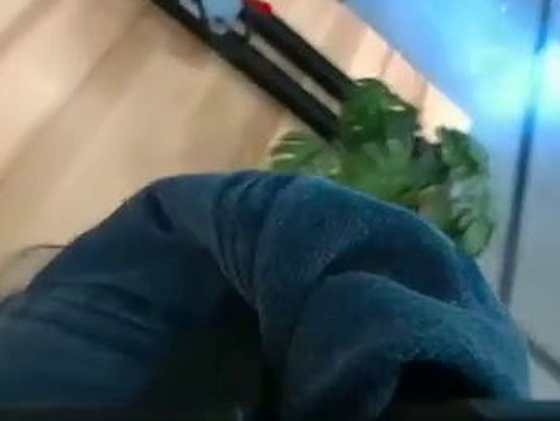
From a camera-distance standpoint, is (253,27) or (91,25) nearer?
(91,25)

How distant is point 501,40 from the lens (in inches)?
98.90

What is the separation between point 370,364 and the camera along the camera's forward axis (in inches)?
2.69

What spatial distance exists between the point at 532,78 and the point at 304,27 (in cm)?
230.9

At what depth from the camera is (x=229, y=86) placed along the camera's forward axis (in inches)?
19.75

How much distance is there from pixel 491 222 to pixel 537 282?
183.4cm

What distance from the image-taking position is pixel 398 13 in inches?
84.03

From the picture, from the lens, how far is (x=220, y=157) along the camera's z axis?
47.2 centimetres

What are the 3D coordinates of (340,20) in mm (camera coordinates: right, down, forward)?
(68, -218, 623)

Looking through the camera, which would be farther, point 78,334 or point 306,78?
point 306,78

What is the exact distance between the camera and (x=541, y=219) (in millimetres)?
2223

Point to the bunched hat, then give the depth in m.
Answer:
(280, 308), 0.090 m

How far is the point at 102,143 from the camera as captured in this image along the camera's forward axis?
16.24 inches

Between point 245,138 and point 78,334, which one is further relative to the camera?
point 245,138

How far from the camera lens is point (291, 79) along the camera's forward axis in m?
0.53

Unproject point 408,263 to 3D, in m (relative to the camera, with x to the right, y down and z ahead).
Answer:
(0.022, 0.009, 0.094)

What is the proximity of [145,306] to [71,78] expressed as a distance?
349 millimetres

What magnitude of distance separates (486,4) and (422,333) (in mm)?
2810
